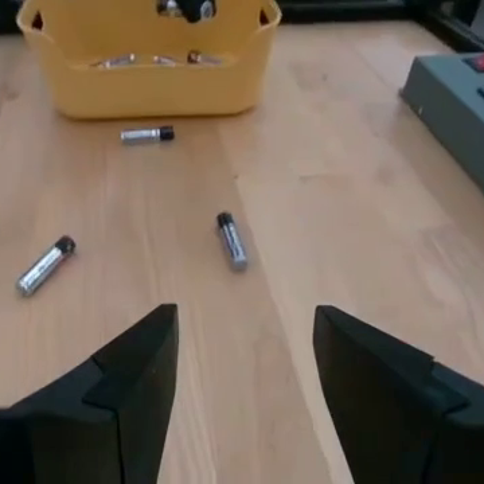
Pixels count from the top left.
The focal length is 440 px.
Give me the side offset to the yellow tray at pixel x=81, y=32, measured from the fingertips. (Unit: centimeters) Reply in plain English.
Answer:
I need to move sideways to line up with the yellow tray, and the move is 13.5 cm to the left.
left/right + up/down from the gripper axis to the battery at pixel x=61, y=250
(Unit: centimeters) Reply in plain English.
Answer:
To center the battery at pixel x=61, y=250 on the tool axis, the gripper moves 9.8 cm to the left and 3.8 cm down.
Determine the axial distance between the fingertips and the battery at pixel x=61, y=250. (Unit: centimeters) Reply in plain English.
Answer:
For the fingertips to be even with the battery at pixel x=61, y=250, the arm must advance 14.4 cm.
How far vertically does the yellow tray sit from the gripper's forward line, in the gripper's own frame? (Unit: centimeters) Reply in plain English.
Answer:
The vertical component of the yellow tray's offset from the gripper axis, in the wrist image, is 10.1 cm up.
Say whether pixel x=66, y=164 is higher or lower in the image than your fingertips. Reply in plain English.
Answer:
Pixel x=66, y=164 is higher in the image.
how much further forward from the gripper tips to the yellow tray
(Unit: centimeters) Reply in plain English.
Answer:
To be level with the yellow tray, the gripper must still advance 36.9 cm.
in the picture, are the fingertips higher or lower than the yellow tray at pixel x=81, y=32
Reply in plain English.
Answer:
In the picture, the fingertips appear lower than the yellow tray at pixel x=81, y=32.
